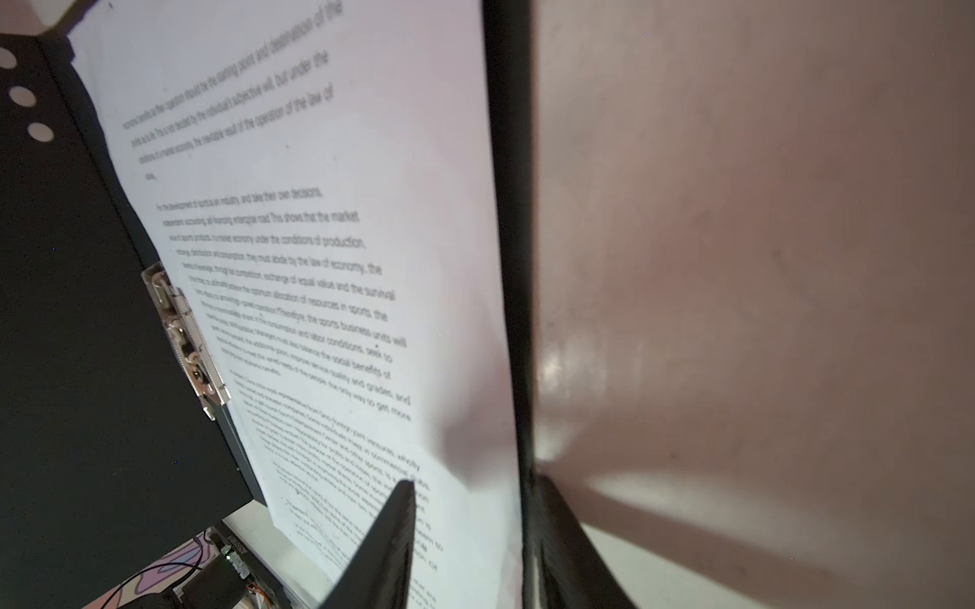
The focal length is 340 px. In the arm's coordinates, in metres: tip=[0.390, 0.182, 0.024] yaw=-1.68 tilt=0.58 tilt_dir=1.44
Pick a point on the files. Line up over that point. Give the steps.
Files: at (316, 264)
Spot straight below the gripper: (487, 467)
Gap right in the picture ≈ -0.055 m
Gap up in the picture ≈ 0.051 m
Picture right, in the arm's axes = (cos(yaw), sin(yaw)) = (cos(-1.68), sin(-1.68)) = (-0.109, -0.994)
Picture up, in the arm's axes = (-sin(yaw), cos(yaw)) = (0.994, -0.109)
Move = gap right × picture right + gap up × picture up = -0.055 × (-0.109, -0.994) + 0.051 × (0.994, -0.109) = (0.057, 0.049) m
Goal = tip + move = (0.390, 0.182) + (0.057, 0.049) = (0.447, 0.231) m
Distance to move = √(0.057² + 0.049²) = 0.075 m
Already lined up (within 0.02 m)? 0.075 ≥ 0.02, so no
